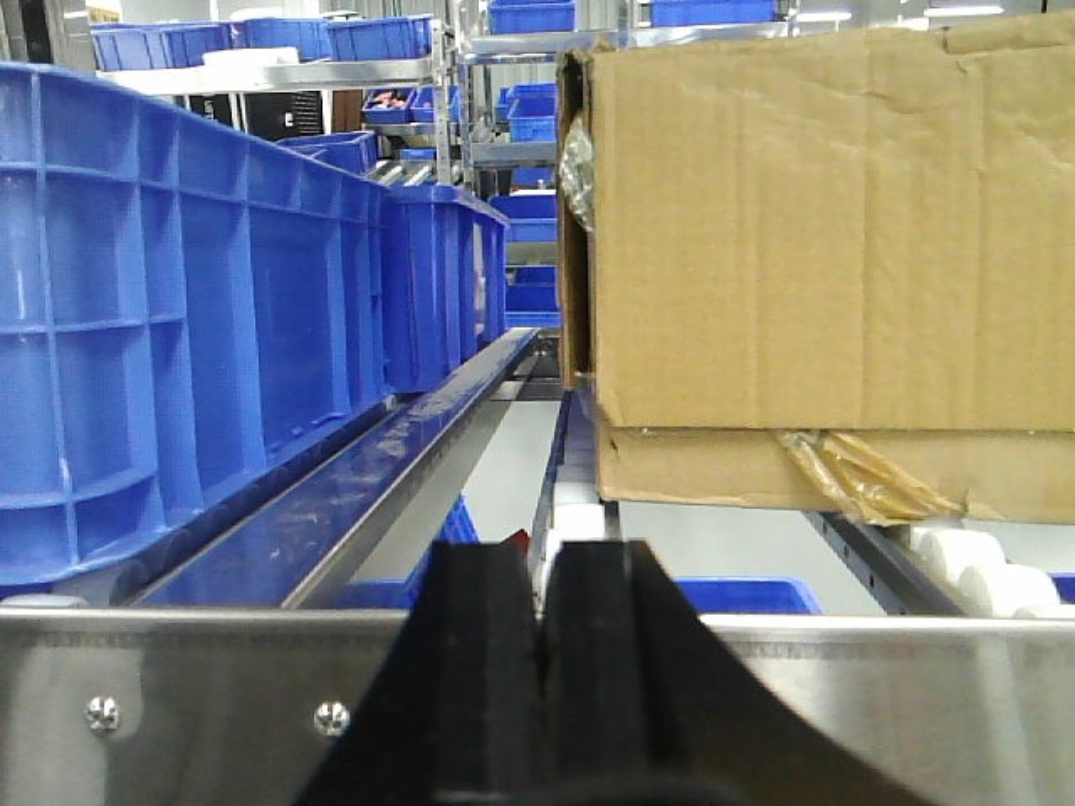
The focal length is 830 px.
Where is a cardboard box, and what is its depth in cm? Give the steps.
Location: (830, 244)
Edge pixels: (818, 37), (818, 507)
Size in pixels = 507 - 37 = 470 px
Actual size ≈ 18.5 cm
Distance from the camera = focal length × actual size / size in pixels = 830 × 18.5 / 470 = 32.7 cm
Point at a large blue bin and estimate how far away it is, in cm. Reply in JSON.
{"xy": [442, 235], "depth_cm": 66.5}
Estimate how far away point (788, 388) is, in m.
0.334
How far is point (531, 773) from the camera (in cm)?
7.2
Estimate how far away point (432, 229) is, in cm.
64.8
